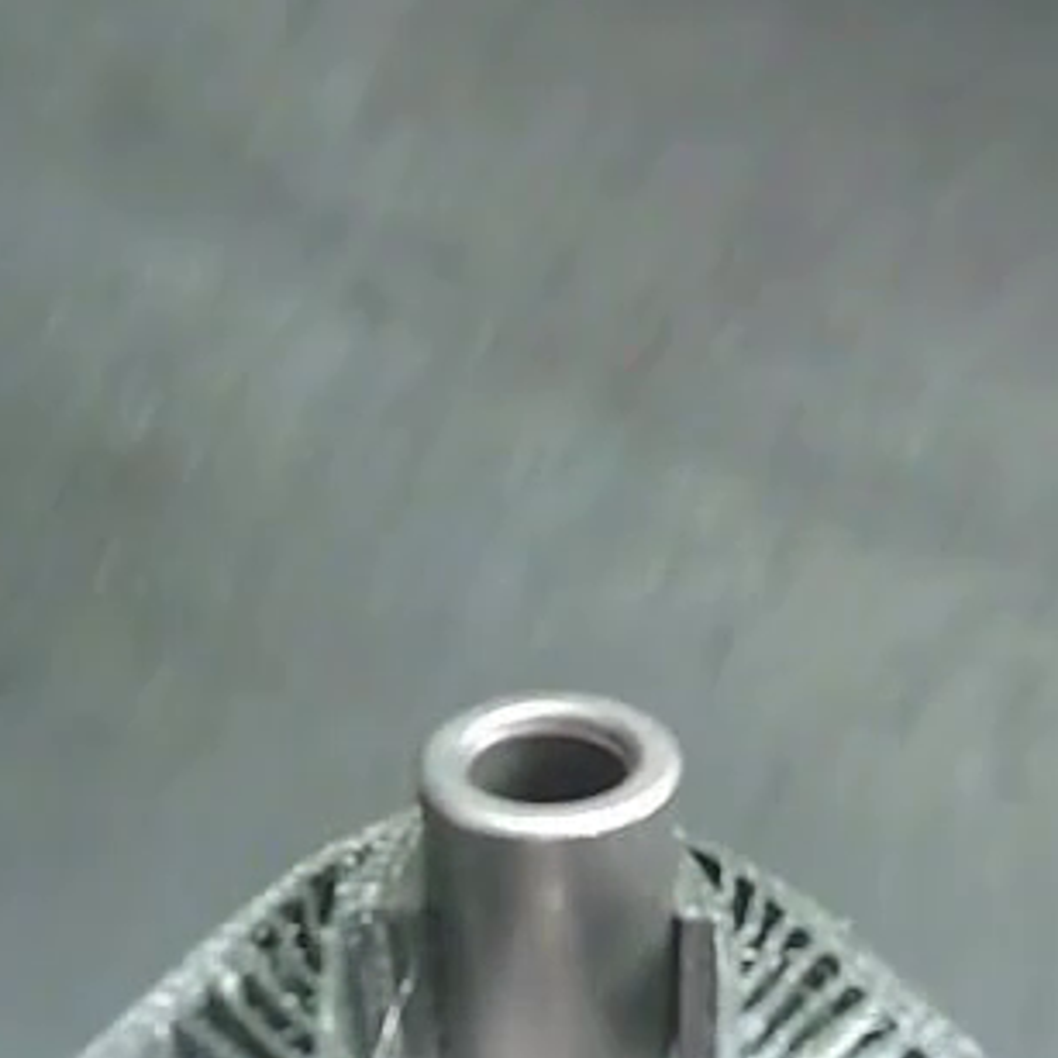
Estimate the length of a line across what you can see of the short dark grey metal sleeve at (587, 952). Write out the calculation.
Physical size ≈ 2.0 cm
Edges: (425, 952), (680, 952)
Size in the image = 680 − 425 = 255 px
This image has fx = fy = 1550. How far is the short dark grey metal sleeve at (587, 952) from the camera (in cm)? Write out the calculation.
Distance from the camera = focal length × physical size ÷ size in the image = 1550 × 2.0 ÷ 255 = 12.2 cm
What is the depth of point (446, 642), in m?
0.21
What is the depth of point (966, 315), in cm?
25.2
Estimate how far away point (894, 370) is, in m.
0.24
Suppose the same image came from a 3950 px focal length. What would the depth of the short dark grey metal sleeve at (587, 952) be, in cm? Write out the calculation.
Distance from the camera = focal length × physical size ÷ size in the image = 3950 × 2.0 ÷ 255 = 31.0 cm
